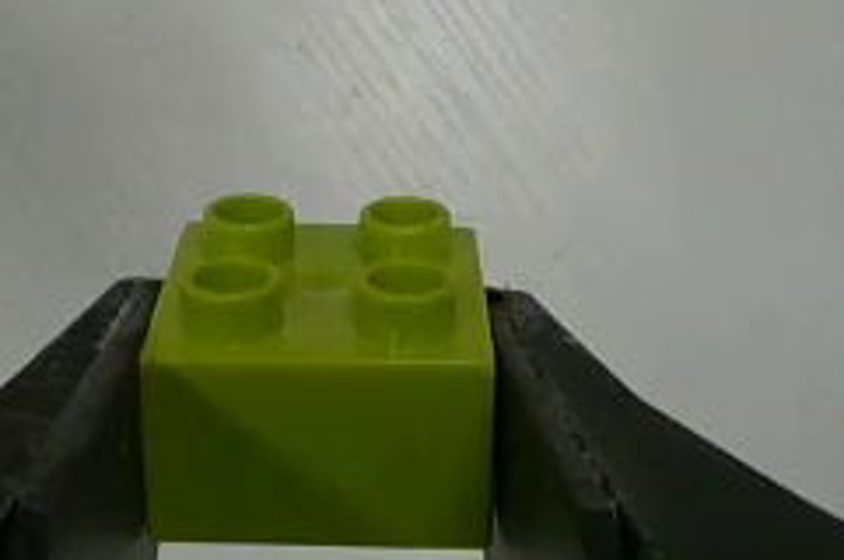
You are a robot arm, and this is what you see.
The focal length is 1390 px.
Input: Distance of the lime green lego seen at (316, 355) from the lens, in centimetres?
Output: From the viewpoint of this photo, the lime green lego seen at (316, 355) is 12 cm away.
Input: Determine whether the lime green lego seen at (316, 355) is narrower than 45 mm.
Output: Yes
